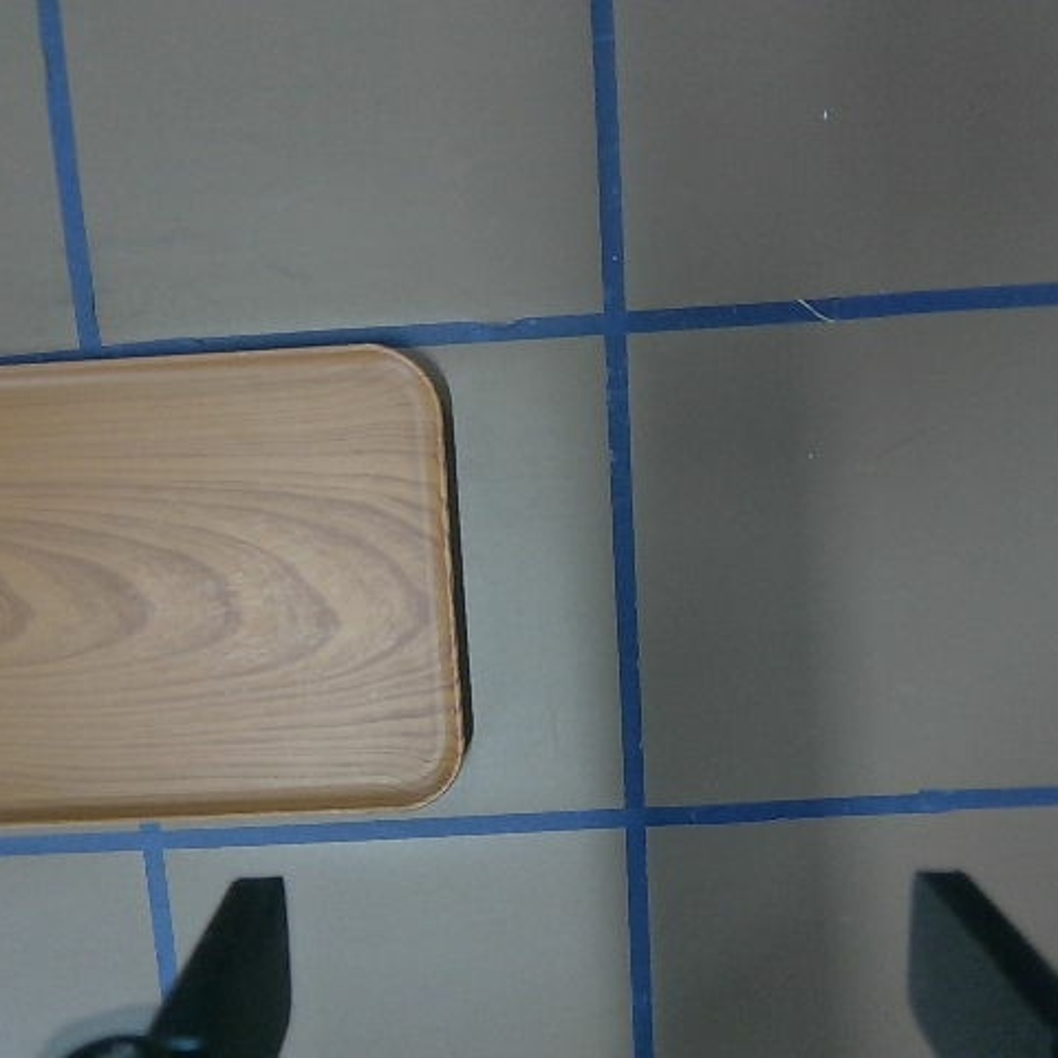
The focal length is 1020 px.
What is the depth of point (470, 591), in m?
0.491
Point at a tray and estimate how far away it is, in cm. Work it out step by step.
Position in the image: (117, 589)
Opposite edges: (118, 360), (143, 815)
Span in the image = sqrt((143 - 118)**2 + (815 - 360)**2) = 456 px
Actual span ~ 22.5 cm
Distance from the camera = focal length * actual span / span in the image = 1020 * 22.5 / 456 = 50.3 cm
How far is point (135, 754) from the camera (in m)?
0.507
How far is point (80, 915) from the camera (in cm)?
52.2
